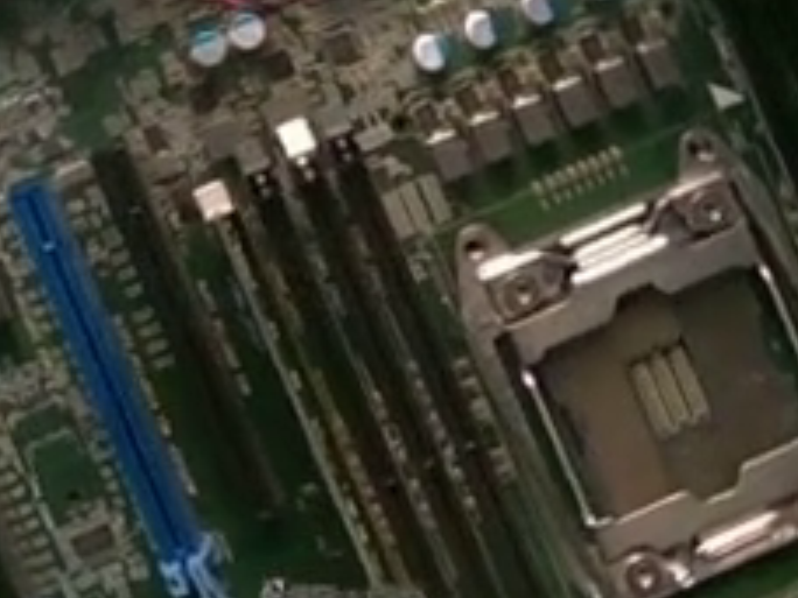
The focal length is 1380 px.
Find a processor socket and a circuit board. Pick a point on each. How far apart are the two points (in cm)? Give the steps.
Processor socket: pixel (687, 438), depth ≈ 31.3 cm
Circuit board: pixel (103, 243), depth ≈ 31.8 cm
Gap in the image plane ≈ 14.1 cm
Depth gap = 31.8 - 31.3 = 0.5 cm
Total distance = sqrt(gap in the image plane^2 + depth gap^2) = sqrt(14.1^2 + 0.5^2) = 14.1 cm
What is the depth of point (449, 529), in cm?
31.3
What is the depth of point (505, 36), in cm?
31.7
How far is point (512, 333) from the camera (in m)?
0.309
